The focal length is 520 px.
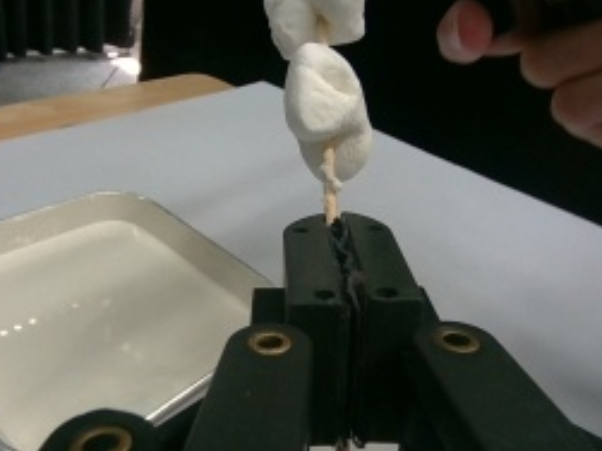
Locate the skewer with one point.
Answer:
[327,200]

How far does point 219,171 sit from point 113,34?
231.3 cm

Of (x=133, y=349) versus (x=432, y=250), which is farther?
(x=432, y=250)

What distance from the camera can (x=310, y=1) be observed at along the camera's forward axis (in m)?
0.112

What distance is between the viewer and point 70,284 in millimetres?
275

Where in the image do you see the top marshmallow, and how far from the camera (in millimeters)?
(317, 10), 114 millimeters

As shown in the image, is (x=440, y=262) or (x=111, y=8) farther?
(x=111, y=8)

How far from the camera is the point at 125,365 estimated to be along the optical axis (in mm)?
239

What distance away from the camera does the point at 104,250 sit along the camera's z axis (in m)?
0.303

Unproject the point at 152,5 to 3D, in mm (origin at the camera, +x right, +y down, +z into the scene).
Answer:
(-379, -556, 1321)

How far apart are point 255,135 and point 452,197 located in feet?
0.634

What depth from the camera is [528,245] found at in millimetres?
446

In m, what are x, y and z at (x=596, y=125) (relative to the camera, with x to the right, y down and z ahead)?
(0.098, -0.033, 0.177)

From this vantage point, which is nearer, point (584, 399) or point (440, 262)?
point (584, 399)

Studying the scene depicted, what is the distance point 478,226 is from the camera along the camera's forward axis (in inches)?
17.80

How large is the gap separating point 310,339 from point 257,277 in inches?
8.30

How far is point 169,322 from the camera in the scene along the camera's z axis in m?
0.268

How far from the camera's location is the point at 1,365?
0.223 meters

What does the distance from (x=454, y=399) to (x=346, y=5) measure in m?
0.082
